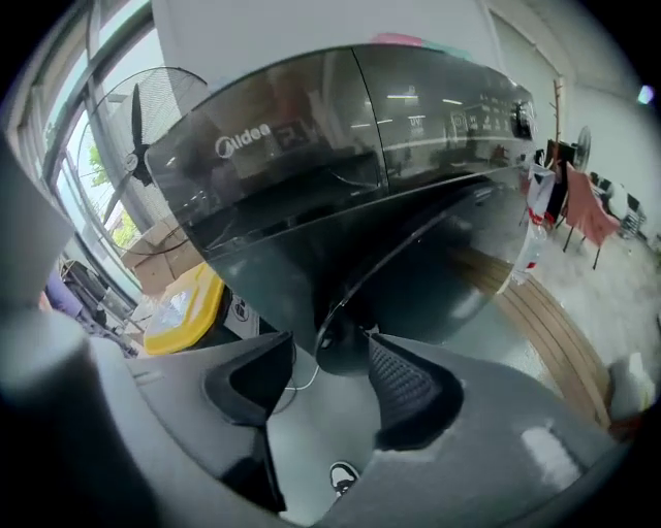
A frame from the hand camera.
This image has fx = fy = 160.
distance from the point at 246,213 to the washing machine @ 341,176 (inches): 3.5
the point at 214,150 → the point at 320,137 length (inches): 3.4
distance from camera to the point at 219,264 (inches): 6.1
